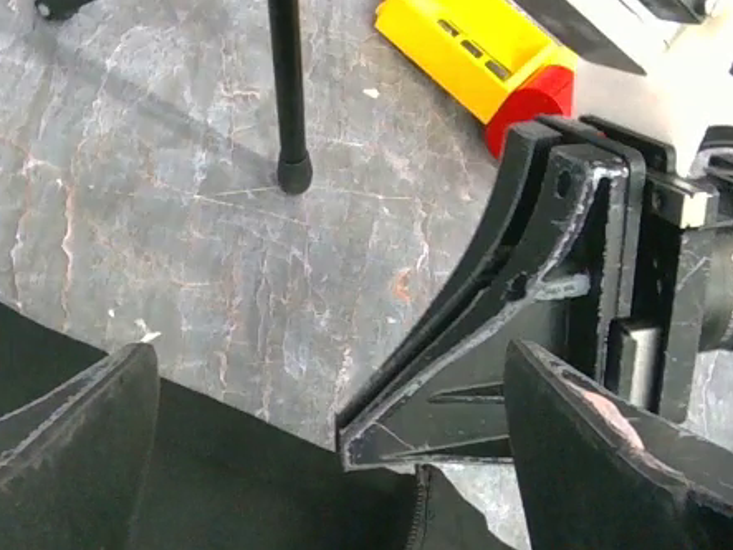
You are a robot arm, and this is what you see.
The depth of the spot at [728, 318] is 22 cm.
The camera's distance to the spot at [694, 323] comes out to 20 cm.
Of the spot at [621, 284] and the spot at [722, 539], the camera is closer to the spot at [722, 539].
From the spot at [694, 323] to the spot at [722, 539] it is 15 cm.
Relative to the camera, the spot at [589, 360] sits at a depth of 21 cm.
As for the spot at [518, 371] and the spot at [123, 176], the farther away is the spot at [123, 176].
